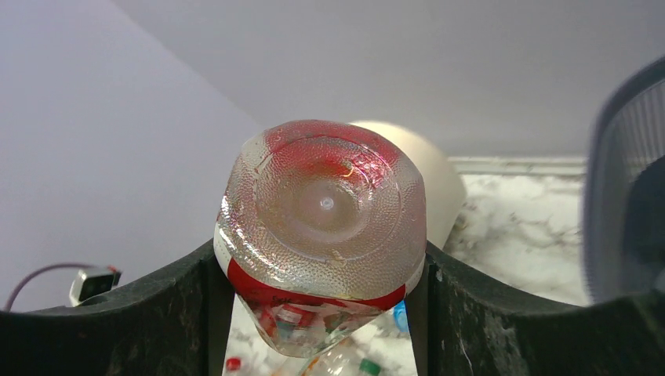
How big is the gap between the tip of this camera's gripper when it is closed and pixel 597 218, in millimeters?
187

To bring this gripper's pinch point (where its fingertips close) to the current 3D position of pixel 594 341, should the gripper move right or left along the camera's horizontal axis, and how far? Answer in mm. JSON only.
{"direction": "right", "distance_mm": 38}

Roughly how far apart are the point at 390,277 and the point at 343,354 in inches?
22.74

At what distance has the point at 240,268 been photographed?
0.10 meters

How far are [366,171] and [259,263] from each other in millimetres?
44

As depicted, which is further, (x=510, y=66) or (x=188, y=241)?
(x=188, y=241)

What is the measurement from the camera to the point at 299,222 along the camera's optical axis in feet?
0.33

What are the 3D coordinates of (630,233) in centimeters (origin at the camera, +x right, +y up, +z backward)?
(25.5, -3.7, -29.0)

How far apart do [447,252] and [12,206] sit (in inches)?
32.75

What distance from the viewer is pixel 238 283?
0.327 feet

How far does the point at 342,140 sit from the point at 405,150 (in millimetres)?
367

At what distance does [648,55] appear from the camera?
37.0 cm

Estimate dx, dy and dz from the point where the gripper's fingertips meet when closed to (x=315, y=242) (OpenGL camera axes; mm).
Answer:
(1, 3, 52)

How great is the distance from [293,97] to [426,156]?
1.378ft

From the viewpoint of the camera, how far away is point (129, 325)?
6.2cm

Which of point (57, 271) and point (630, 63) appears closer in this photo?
point (630, 63)

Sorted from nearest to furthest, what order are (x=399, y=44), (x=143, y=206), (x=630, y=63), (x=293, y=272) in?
1. (x=293, y=272)
2. (x=630, y=63)
3. (x=399, y=44)
4. (x=143, y=206)

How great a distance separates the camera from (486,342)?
0.06 metres

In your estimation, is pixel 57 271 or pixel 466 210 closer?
pixel 466 210

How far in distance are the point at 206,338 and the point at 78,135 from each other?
81.9 cm

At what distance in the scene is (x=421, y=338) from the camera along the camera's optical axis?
4.18 inches

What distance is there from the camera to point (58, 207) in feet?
2.30

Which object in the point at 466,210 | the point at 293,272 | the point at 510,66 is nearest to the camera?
the point at 293,272

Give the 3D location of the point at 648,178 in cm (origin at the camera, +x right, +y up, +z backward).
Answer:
(27.5, 1.0, -29.4)

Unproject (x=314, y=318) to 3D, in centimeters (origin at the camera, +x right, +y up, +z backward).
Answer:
(-0.6, -4.0, -10.5)

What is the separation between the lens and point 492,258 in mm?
538

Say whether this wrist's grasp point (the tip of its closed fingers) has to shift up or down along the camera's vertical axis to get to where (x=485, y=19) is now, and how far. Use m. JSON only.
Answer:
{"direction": "up", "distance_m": 0.230}
